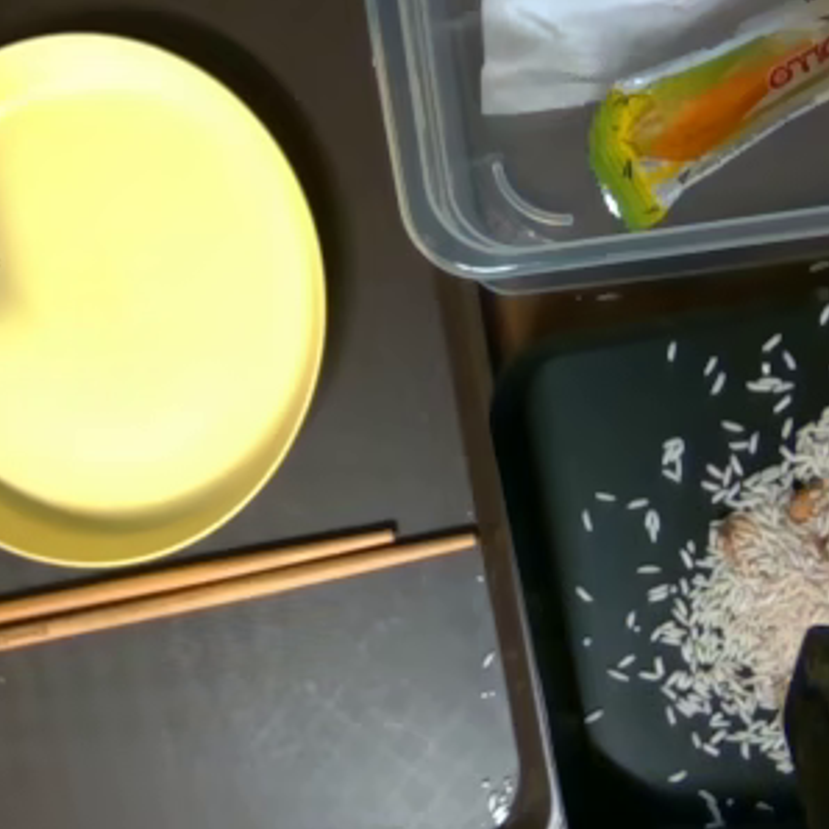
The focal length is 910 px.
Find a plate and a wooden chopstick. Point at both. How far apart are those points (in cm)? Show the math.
Plate: at (90, 290), depth ≈ 33.0 cm
Wooden chopstick: at (324, 571), depth ≈ 31.8 cm
Gap in the image plane ≈ 13.1 cm
Depth gap = 33.0 - 31.8 = 1.2 cm
Distance = √(gap in the image plane² + depth gap²) = √(13.1² + 1.2²) = 13.2 cm
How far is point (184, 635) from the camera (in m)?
0.333
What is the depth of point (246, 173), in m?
0.312
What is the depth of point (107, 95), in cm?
32.1
